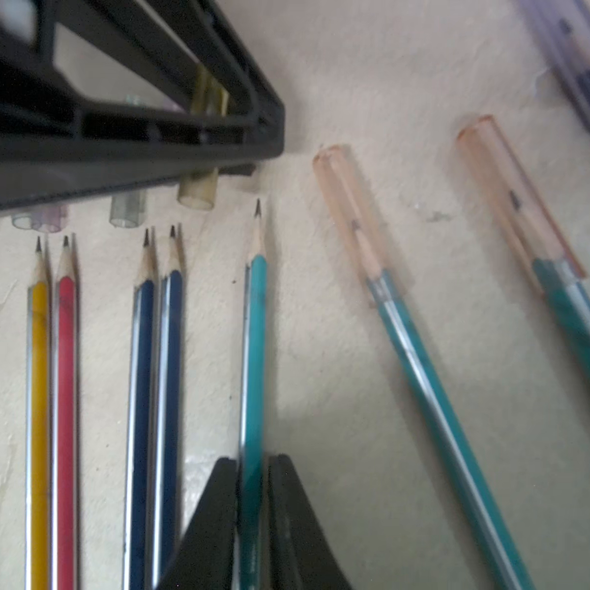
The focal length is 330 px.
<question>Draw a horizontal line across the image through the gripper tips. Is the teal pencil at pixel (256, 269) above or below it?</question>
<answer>In the image, the teal pencil at pixel (256, 269) is above the gripper tips.</answer>
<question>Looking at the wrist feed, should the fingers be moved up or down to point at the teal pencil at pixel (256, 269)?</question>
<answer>The answer is up.</answer>
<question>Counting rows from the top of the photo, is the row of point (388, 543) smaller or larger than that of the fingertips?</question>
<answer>The row number is larger for point (388, 543).</answer>
